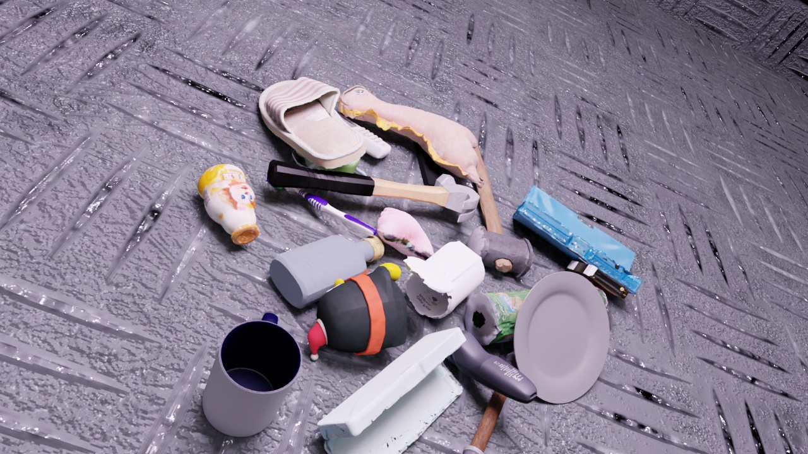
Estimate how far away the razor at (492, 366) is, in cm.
71.2
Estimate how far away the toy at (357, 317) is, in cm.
68.7
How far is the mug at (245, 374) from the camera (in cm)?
59.0
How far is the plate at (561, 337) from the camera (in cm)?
79.3
